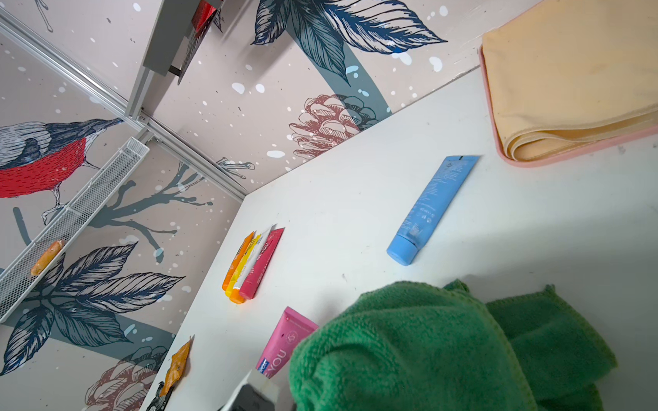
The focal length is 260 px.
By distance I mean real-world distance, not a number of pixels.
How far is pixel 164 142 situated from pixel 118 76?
20.2 cm

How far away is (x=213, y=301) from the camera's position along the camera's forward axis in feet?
2.075

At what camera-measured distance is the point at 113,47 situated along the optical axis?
60.5 cm

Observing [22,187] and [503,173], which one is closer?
[503,173]

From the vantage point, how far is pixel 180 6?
0.327 m

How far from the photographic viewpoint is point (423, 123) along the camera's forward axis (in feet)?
1.413

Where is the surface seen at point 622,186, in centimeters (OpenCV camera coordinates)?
(22.9, -1.4, 21.4)

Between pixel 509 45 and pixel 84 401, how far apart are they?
1062mm

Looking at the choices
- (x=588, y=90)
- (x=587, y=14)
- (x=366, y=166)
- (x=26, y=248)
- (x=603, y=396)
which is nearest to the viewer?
(x=603, y=396)

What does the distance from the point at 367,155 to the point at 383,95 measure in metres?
0.139

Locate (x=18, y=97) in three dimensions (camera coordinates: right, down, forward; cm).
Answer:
(-77.8, -25.2, 59.6)

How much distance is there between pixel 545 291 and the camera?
0.208m

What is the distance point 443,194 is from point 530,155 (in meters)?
0.086

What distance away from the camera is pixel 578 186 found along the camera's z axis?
0.234 metres

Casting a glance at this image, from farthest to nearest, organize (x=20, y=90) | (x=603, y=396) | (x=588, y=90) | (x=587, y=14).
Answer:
(x=20, y=90)
(x=587, y=14)
(x=588, y=90)
(x=603, y=396)

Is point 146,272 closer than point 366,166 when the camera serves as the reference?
No

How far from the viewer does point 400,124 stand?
473 millimetres

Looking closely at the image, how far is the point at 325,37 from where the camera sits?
490 millimetres

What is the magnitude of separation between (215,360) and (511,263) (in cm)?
49.9

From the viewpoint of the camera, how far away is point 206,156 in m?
0.870

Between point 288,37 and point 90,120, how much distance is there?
0.626 m

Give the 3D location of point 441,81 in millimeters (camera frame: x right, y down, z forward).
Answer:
(206, -215, 481)

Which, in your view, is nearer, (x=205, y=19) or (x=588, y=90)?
(x=588, y=90)
